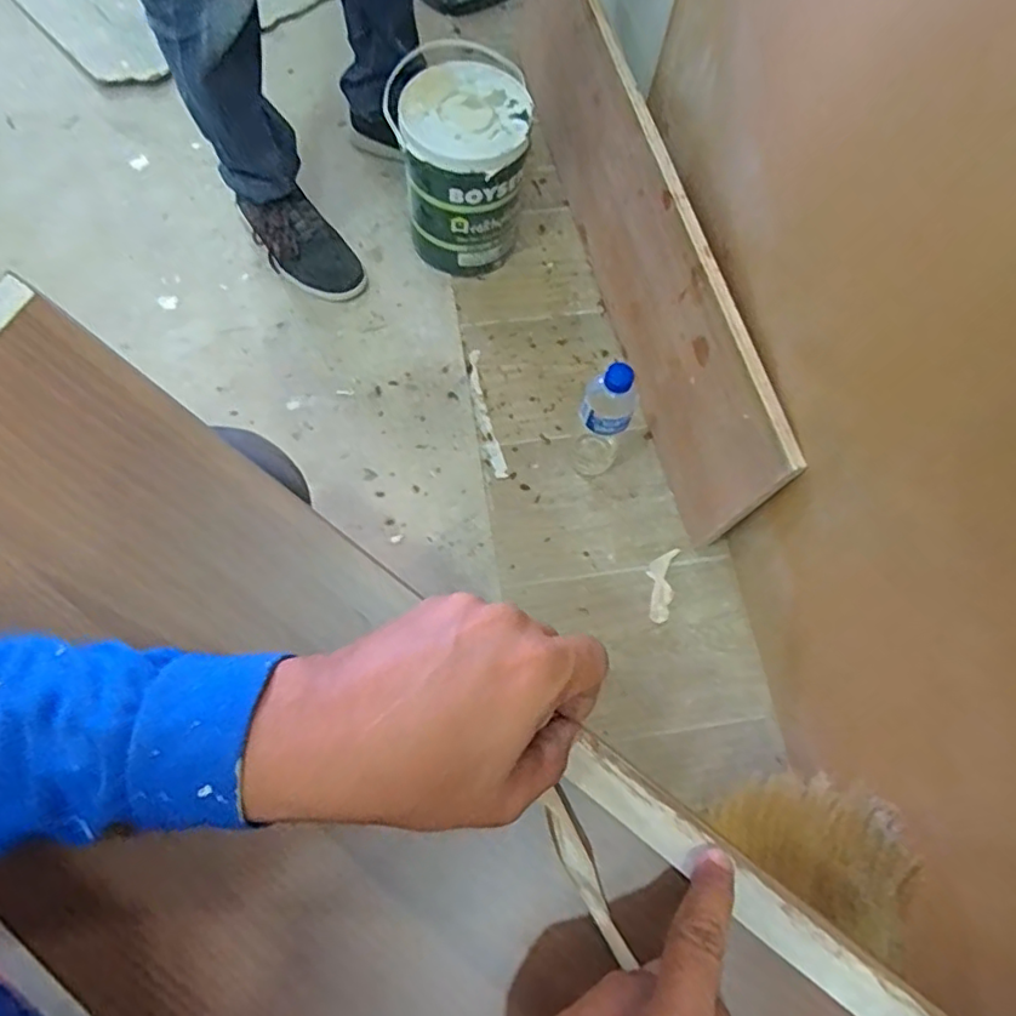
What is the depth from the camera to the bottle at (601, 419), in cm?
83.9
